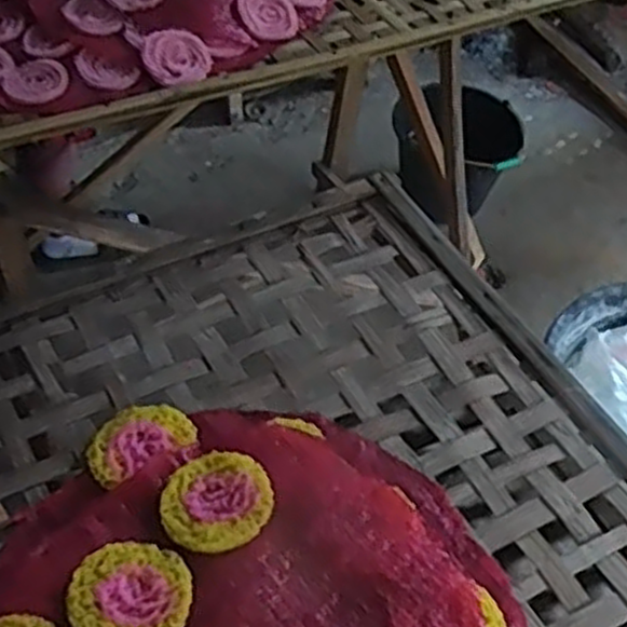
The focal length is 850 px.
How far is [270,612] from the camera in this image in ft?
1.897

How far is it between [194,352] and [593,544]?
0.350m

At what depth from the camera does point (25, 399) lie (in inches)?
27.66

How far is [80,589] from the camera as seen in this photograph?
58.4 cm

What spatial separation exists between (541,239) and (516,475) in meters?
1.532

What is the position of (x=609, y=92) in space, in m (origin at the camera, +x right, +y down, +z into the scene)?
(0.838, -0.627, 2.358)

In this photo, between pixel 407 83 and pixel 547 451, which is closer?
pixel 547 451

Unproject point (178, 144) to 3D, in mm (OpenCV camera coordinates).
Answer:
(-337, -427, 2143)

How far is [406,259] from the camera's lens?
0.793 meters

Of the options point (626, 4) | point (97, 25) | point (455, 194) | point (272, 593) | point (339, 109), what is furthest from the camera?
point (626, 4)

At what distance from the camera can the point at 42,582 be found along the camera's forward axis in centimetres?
59.2

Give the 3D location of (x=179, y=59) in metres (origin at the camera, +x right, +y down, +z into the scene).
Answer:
(-0.152, -0.290, 0.968)

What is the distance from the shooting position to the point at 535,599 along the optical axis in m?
0.600

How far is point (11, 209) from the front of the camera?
3.355ft

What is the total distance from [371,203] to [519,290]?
1.161 meters

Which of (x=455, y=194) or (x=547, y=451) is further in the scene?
(x=455, y=194)

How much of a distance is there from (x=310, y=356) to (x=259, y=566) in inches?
7.52

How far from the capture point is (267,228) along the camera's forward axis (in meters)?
0.817

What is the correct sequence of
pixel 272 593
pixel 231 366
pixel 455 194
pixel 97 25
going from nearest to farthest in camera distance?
pixel 272 593, pixel 231 366, pixel 97 25, pixel 455 194

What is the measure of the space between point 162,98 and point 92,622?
568 millimetres

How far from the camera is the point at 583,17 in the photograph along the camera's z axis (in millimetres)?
2453

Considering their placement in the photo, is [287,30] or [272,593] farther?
[287,30]

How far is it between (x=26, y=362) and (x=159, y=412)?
0.437ft
